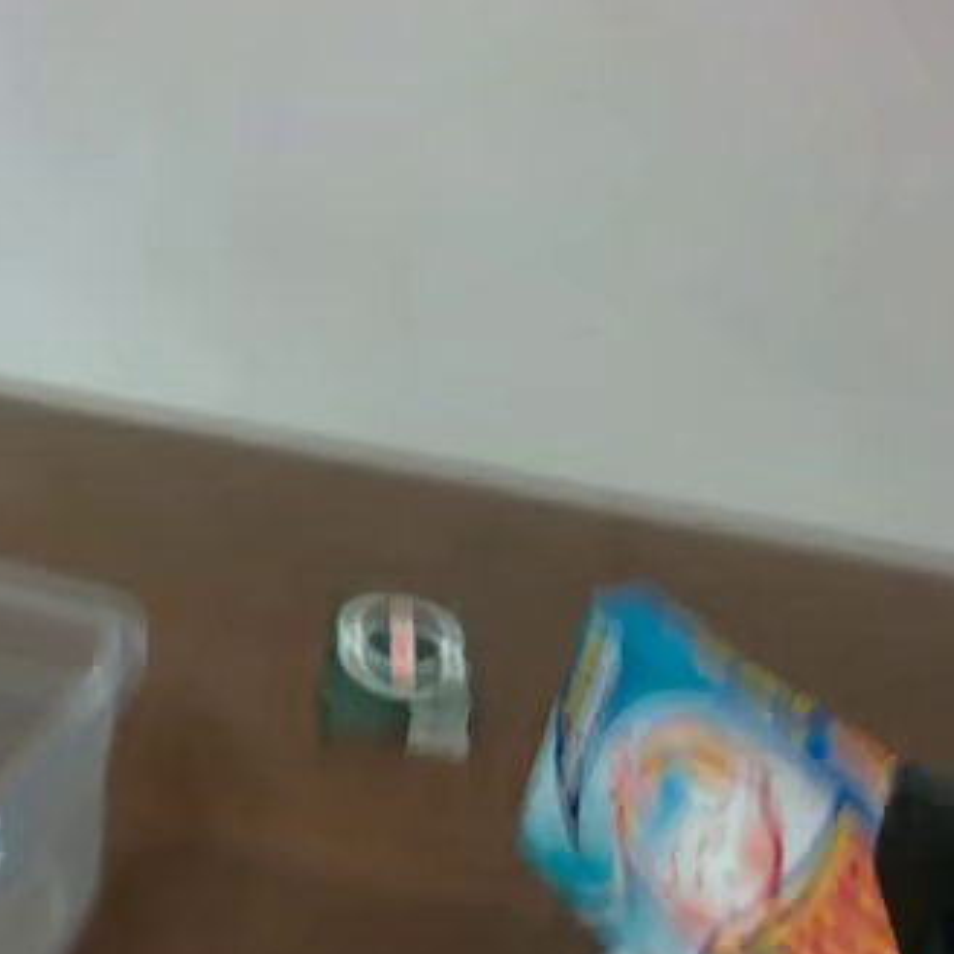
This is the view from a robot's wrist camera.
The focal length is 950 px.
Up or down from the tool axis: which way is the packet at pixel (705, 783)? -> Shift down.
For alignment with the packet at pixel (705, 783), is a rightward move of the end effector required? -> Yes.
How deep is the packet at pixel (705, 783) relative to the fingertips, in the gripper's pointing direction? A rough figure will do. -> Around 15 centimeters forward.
